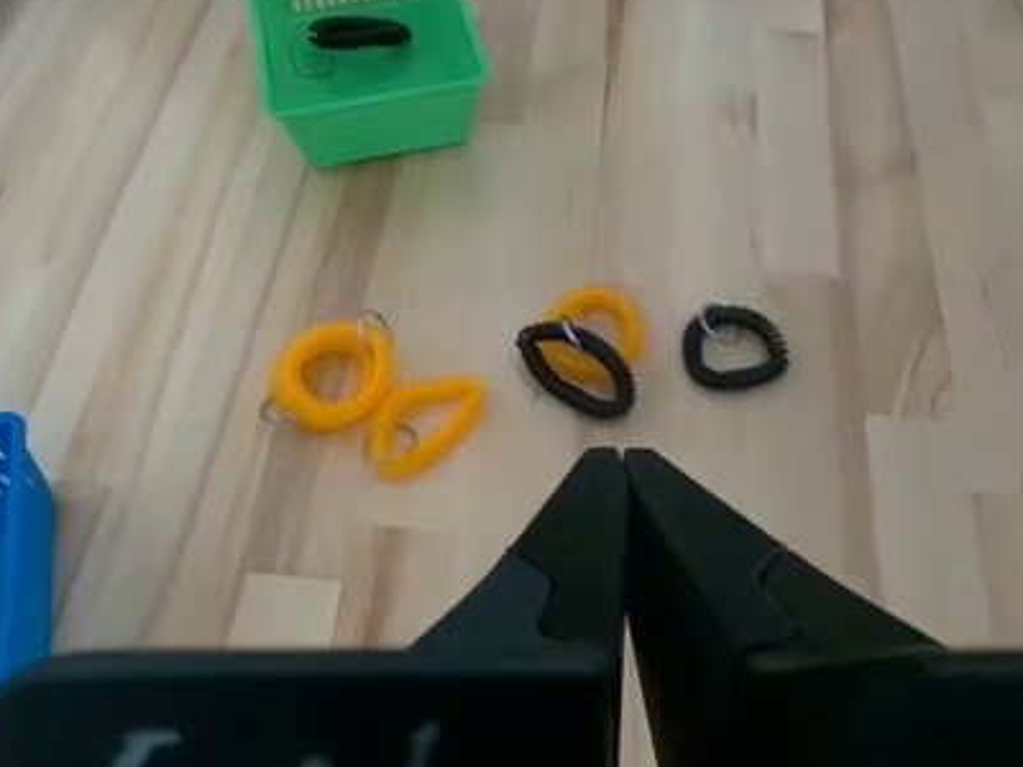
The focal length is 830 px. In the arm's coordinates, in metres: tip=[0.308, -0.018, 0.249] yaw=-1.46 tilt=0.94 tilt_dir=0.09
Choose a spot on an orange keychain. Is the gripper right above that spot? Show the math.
Orange keychain: at (459, 389)
Spot straight below the gripper: (552, 760)
Offset right in the image: about -0.046 m
Offset up in the image: about 0.157 m
Image right, in the arm's axes = (cos(yaw), sin(yaw)) = (cos(-1.46), sin(-1.46)) = (0.111, -0.994)
Image up, in the arm's axes = (-sin(yaw), cos(yaw)) = (0.994, 0.111)
Move = offset right * image right + offset up * image up = -0.046 * (0.111, -0.994) + 0.157 * (0.994, 0.111) = (0.151, 0.063) m
Target = tip + move = (0.308, -0.018) + (0.151, 0.063) = (0.459, 0.045) m
Length of the move = sqrt(0.151^2 + 0.063^2) = 0.164 m
Lined up (within 0.02 m)? 0.164 >= 0.02, so no
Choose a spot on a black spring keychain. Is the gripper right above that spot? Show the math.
Black spring keychain: at (722, 315)
Spot straight below the gripper: (552, 760)
Offset right in the image: about 0.084 m
Offset up in the image: about 0.202 m
Image right, in the arm's axes = (cos(yaw), sin(yaw)) = (cos(-1.46), sin(-1.46)) = (0.111, -0.994)
Image up, in the arm's axes = (-sin(yaw), cos(yaw)) = (0.994, 0.111)
Move = offset right * image right + offset up * image up = 0.084 * (0.111, -0.994) + 0.202 * (0.994, 0.111) = (0.210, -0.061) m
Target = tip + move = (0.308, -0.018) + (0.210, -0.061) = (0.518, -0.079) m
Length of the move = sqrt(0.210^2 + (-0.061)^2) = 0.219 m
Lined up (within 0.02 m)? 0.219 >= 0.02, so no
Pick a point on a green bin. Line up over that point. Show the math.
Green bin: at (369, 100)
Spot straight below the gripper: (552, 760)
Offset right in the image: about -0.096 m
Offset up in the image: about 0.290 m
Image right, in the arm's axes = (cos(yaw), sin(yaw)) = (cos(-1.46), sin(-1.46)) = (0.111, -0.994)
Image up, in the arm's axes = (-sin(yaw), cos(yaw)) = (0.994, 0.111)
Move = offset right * image right + offset up * image up = -0.096 * (0.111, -0.994) + 0.290 * (0.994, 0.111) = (0.278, 0.128) m
Target = tip + move = (0.308, -0.018) + (0.278, 0.128) = (0.586, 0.110) m
Length of the move = sqrt(0.278^2 + 0.128^2) = 0.306 m
Lined up to begin with (within 0.02 m)? 0.306 >= 0.02, so no
